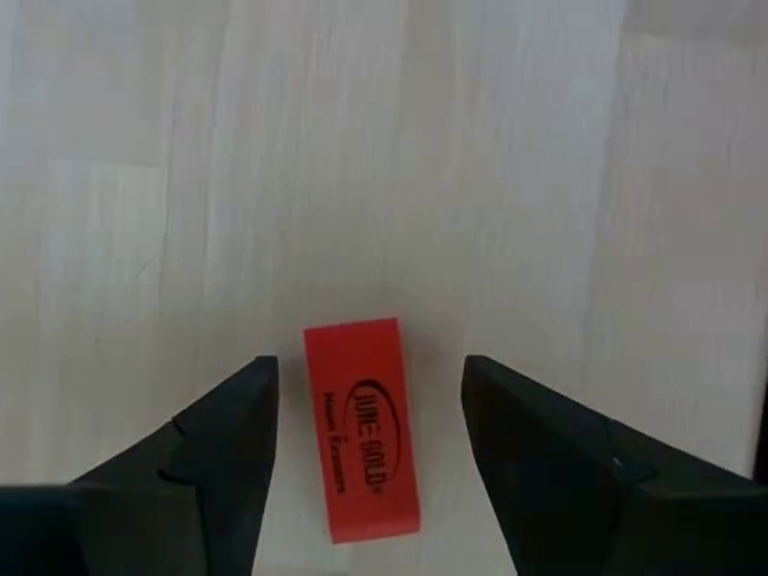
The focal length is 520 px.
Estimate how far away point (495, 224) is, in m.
0.119
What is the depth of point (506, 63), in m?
0.117
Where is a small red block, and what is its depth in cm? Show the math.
Location: (356, 354)
Edge pixels: (350, 323), (378, 536)
Span in the image = sqrt((378 - 350)**2 + (536 - 323)**2) = 215 px
Real span ~ 4.8 cm
Depth = focal length * real span / span in the image = 520 * 4.8 / 215 = 11.6 cm
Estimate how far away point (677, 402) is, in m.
0.125
